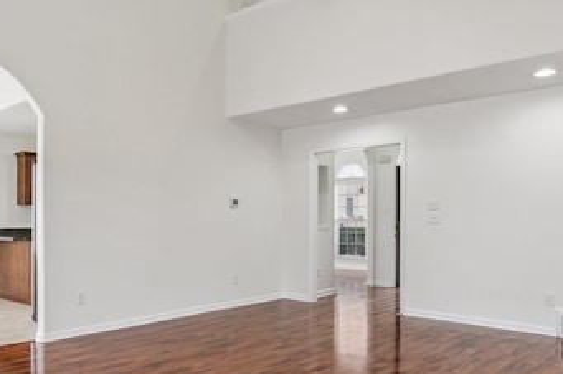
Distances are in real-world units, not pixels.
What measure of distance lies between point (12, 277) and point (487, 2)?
263 inches

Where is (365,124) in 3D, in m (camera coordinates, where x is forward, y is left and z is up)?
(6.52, -1.03, 0.78)

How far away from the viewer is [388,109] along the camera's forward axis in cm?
618

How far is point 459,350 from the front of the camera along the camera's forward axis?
4.51 meters

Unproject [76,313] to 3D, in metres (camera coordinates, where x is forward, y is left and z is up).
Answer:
(4.63, 2.04, -1.27)

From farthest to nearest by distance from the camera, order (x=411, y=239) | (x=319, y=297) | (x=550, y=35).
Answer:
(x=319, y=297), (x=411, y=239), (x=550, y=35)

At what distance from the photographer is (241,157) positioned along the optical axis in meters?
6.66

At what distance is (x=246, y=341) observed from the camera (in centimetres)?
463

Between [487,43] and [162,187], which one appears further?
[162,187]

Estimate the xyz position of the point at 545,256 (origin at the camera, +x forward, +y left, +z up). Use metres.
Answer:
(5.22, -2.59, -0.71)

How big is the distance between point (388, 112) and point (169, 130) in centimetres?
269

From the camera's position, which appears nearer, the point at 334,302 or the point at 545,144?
the point at 545,144

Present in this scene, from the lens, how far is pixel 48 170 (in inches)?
177

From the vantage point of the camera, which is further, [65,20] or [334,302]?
[334,302]

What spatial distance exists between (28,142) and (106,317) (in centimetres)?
417

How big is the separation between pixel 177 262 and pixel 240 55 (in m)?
2.73

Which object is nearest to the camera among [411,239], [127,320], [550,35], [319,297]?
[550,35]

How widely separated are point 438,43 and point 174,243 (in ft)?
11.3

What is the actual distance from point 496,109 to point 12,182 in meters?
6.83

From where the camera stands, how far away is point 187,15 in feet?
19.6

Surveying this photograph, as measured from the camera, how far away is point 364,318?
5822mm

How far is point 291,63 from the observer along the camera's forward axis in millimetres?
5789

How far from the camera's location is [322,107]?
5.99 m
